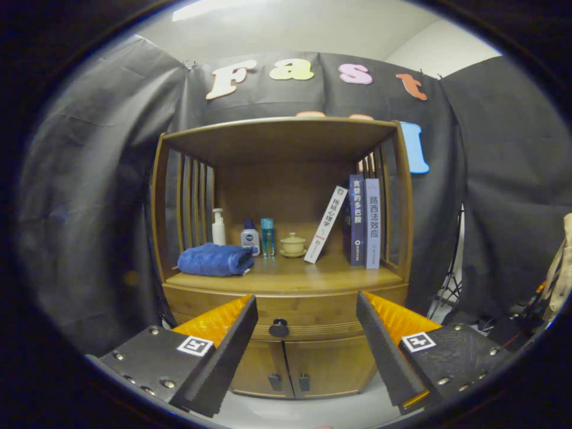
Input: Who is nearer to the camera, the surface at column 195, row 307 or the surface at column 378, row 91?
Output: The surface at column 195, row 307 is closest.
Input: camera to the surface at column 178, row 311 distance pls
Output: The surface at column 178, row 311 sits about 0.351 m away.
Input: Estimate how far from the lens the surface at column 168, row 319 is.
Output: I'd estimate 0.755 m.
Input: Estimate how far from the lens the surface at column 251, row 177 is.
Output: Looks like 0.712 m.
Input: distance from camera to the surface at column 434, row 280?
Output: 0.753 m or so.
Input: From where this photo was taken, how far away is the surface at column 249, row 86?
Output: It's about 0.802 m away.
